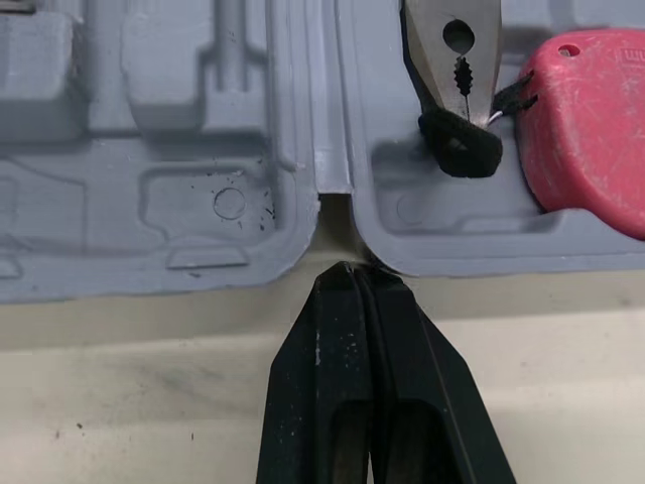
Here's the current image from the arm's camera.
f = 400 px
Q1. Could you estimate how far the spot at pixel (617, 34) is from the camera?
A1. 10.2cm

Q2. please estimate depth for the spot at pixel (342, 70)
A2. 9.0cm

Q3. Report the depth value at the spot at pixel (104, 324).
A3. 9.0cm

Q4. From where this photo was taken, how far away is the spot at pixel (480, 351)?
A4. 10.0cm

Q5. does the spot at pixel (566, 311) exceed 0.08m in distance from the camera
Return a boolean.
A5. True

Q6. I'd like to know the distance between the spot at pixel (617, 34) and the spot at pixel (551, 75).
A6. 2.2cm

